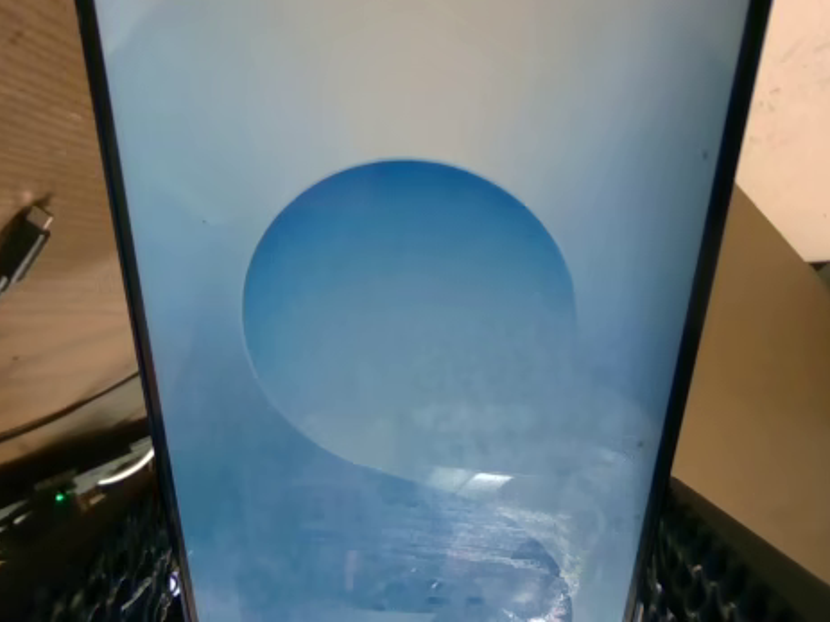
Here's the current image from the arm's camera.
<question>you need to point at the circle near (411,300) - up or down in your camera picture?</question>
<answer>Move the hand up.</answer>
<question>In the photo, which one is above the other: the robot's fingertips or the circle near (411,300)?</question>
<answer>The circle near (411,300) appears above the robot's fingertips in the photo.</answer>
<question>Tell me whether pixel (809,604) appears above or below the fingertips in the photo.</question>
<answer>In the photo, pixel (809,604) is below the fingertips.</answer>
